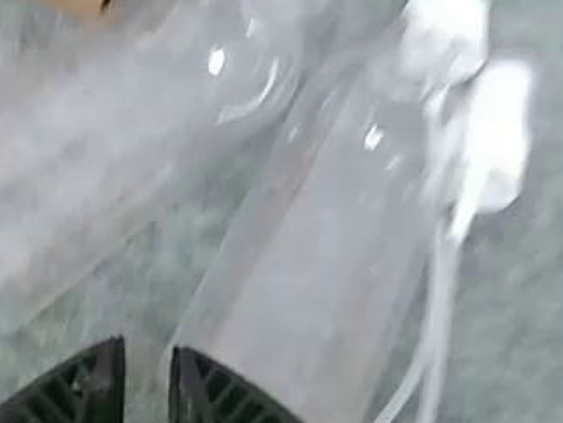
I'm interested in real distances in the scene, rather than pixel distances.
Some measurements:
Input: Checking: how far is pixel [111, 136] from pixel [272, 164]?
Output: Roughly 1.7 in
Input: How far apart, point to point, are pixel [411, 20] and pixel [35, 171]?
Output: Roughly 4.5 in
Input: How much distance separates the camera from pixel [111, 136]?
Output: Roughly 7.6 in
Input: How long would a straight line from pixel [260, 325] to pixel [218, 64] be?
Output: Roughly 2.8 in
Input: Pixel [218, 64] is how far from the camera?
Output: Roughly 8.3 in
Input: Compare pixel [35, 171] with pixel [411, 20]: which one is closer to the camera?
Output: Pixel [35, 171]
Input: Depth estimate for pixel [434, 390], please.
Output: Roughly 8.1 in
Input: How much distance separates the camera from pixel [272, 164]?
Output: Roughly 8.2 in
